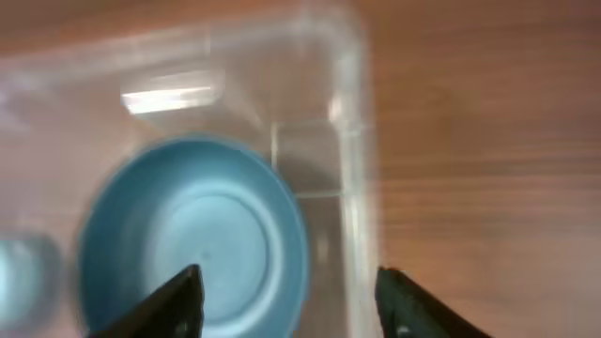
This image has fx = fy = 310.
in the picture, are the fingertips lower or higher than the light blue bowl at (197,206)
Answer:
Lower
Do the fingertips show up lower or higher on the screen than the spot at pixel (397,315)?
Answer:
Higher
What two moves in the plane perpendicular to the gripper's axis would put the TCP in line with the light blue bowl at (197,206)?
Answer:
Left 10.2 cm and down 9.1 cm
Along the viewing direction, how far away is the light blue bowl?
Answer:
30.7 cm
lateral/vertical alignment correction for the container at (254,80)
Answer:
Left 5.0 cm and up 2.0 cm
